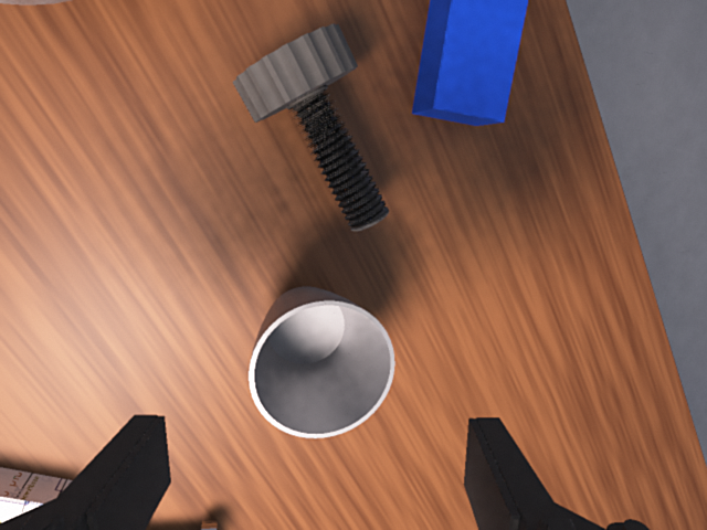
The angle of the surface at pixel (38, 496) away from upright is 0 deg.
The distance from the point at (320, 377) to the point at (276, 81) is 13.6 centimetres.
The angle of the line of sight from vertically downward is 19 deg.
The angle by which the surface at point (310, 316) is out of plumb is 90 deg.
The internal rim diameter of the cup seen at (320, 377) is 5.5 centimetres.
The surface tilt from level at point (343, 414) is 83 deg.
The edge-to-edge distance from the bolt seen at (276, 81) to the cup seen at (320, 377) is 2.9 centimetres.
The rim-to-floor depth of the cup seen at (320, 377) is 5.0 centimetres.
